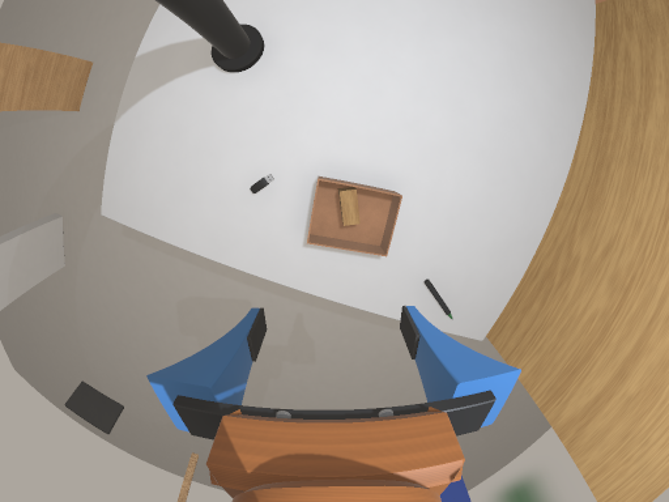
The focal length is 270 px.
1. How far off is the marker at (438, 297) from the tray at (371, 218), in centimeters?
Estimated: 21.9 cm.
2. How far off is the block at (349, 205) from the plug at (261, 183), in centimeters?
Estimated: 14.9 cm.
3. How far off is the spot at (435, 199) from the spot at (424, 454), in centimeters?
Estimated: 45.2 cm.
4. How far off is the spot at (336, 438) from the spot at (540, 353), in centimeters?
Estimated: 63.6 cm.
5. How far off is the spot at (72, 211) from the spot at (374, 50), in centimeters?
Estimated: 194.8 cm.
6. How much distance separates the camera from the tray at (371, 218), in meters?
I'd estimate 0.456 m.
